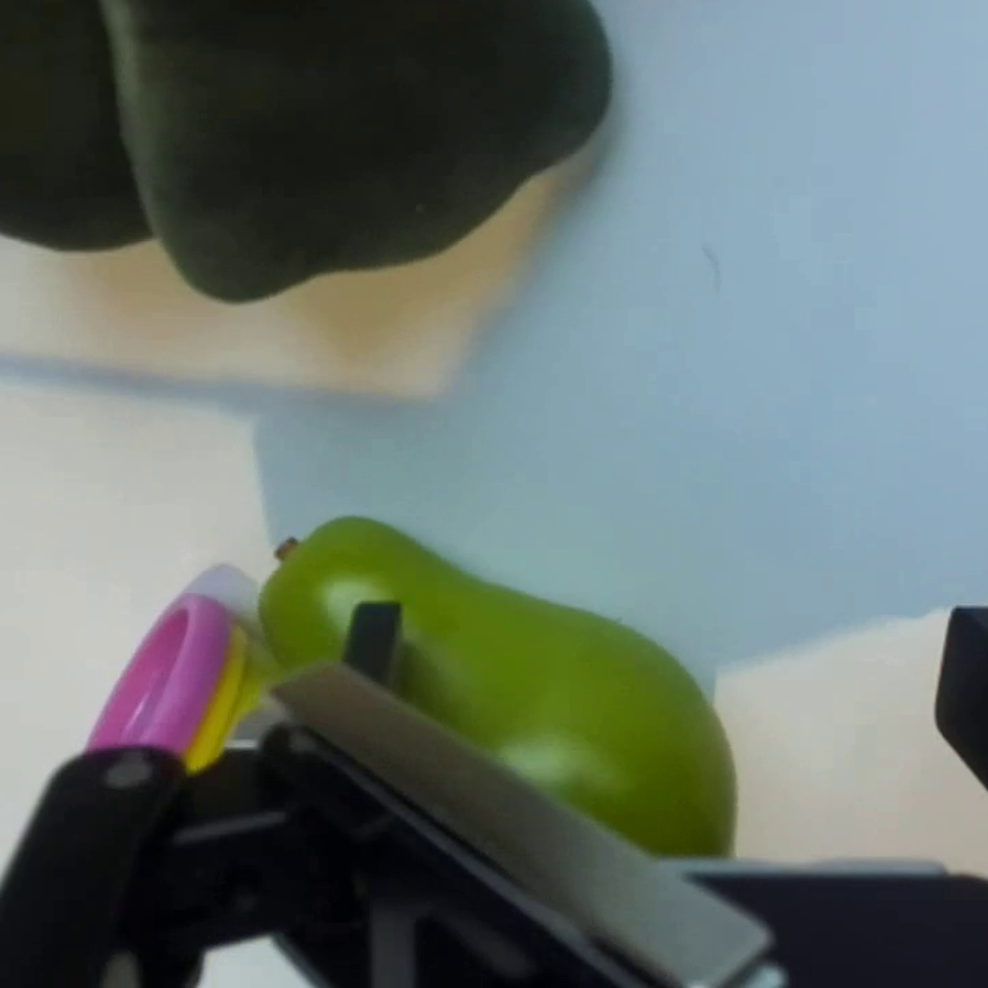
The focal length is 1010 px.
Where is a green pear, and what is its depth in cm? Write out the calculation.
Location: (583, 685)
Edges: (268, 579), (736, 782)
Size in the image = sqrt((736 - 268)^2 + (782 - 579)^2) = 510 px
Physical size ≈ 9.5 cm
Depth = focal length * physical size / size in the image = 1010 * 9.5 / 510 = 18.8 cm
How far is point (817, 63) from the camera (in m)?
0.140
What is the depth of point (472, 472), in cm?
18.7
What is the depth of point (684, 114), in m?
0.146
